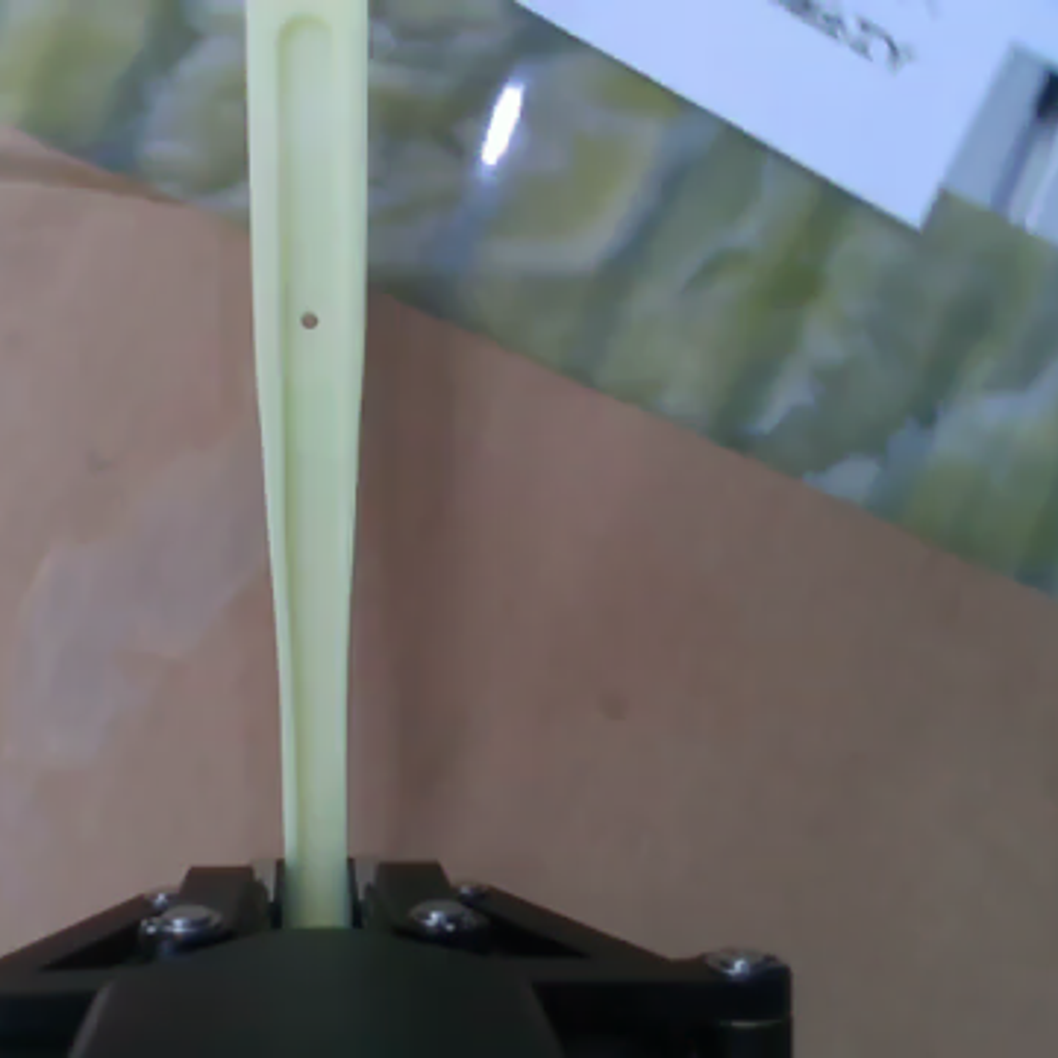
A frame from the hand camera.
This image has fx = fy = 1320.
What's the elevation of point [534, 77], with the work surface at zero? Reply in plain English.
It's 0.0 inches up.
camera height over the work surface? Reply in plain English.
The camera is at 12.6 inches.
